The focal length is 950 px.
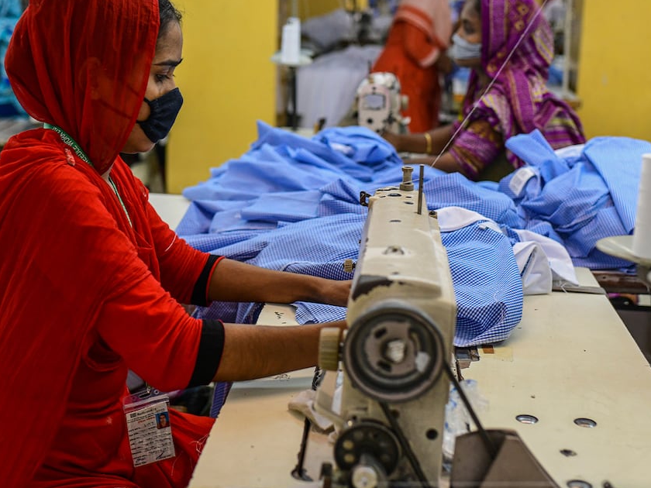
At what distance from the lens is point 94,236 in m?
1.34

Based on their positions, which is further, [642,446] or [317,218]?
[317,218]

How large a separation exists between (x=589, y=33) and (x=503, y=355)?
167 inches

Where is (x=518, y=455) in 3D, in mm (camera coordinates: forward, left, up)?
(1136, -227, -249)

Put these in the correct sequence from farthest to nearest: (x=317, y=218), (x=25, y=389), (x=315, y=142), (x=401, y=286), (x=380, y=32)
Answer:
1. (x=380, y=32)
2. (x=315, y=142)
3. (x=317, y=218)
4. (x=25, y=389)
5. (x=401, y=286)

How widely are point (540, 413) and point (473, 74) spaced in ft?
9.33

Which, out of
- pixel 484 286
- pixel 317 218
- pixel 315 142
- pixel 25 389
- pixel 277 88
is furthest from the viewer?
pixel 277 88

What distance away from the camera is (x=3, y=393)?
136 centimetres

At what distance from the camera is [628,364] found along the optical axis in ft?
5.30

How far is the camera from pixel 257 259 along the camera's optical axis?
2.08 meters

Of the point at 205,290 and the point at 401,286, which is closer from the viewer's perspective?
the point at 401,286

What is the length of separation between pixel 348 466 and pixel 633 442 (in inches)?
17.2

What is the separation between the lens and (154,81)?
5.02 ft

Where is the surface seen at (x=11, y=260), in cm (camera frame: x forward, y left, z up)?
(138, 46, -2)

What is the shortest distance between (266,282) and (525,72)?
2.14 meters

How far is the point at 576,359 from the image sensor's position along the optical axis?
1.64 m

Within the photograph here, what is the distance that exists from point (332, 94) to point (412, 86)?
0.57 m

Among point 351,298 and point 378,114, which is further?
point 378,114

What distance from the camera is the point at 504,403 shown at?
1.46 meters

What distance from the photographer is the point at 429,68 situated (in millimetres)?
4923

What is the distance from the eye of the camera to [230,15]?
16.6ft

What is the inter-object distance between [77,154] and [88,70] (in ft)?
0.45

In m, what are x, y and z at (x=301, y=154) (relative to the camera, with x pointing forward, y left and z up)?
(2.82, 0.07, 0.26)
